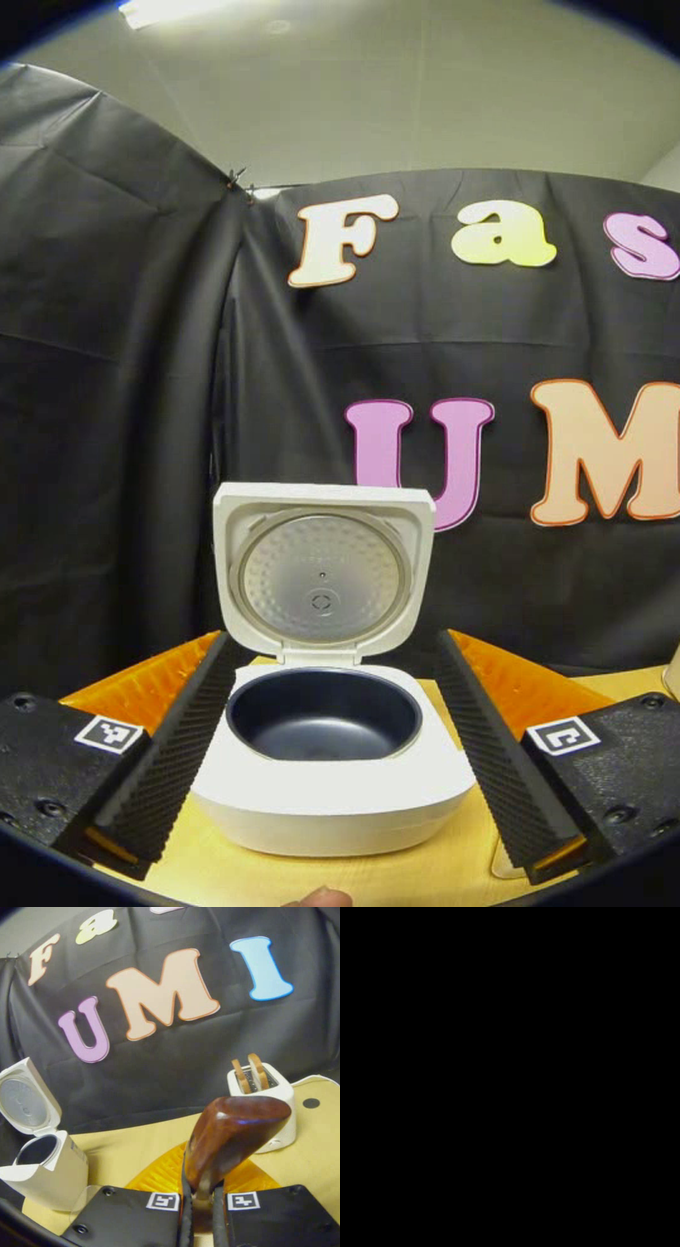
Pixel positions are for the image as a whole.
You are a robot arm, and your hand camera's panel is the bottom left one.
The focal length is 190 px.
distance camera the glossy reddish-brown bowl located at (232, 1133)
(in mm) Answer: Seen from the camera, the glossy reddish-brown bowl located at (232, 1133) lies at a depth of 59 mm.
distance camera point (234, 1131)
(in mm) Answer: Seen from the camera, point (234, 1131) lies at a depth of 59 mm.
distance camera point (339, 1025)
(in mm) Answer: Seen from the camera, point (339, 1025) lies at a depth of 458 mm.
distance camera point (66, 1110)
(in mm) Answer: Seen from the camera, point (66, 1110) lies at a depth of 859 mm.
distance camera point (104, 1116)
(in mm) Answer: Seen from the camera, point (104, 1116) lies at a depth of 883 mm.
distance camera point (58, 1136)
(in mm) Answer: Seen from the camera, point (58, 1136) lies at a depth of 427 mm.
